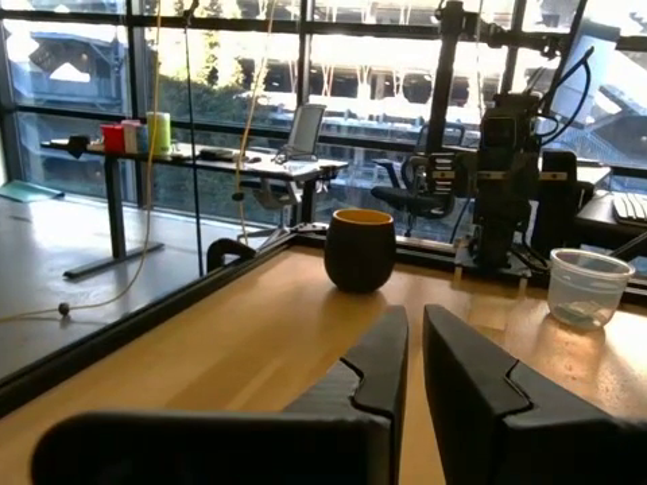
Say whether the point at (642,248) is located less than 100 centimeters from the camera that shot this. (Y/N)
Y

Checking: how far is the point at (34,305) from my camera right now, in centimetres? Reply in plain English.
240.5 centimeters, roughly.

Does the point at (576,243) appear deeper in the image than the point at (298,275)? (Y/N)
Y

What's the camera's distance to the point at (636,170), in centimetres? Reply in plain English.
290.1 centimeters from the camera.

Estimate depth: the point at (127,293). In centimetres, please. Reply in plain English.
It's roughly 261.3 centimeters from the lens.

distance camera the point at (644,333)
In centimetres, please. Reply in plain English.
Maybe 55.4 centimeters.

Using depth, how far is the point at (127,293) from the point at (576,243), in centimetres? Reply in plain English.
It comes to 239.8 centimeters.

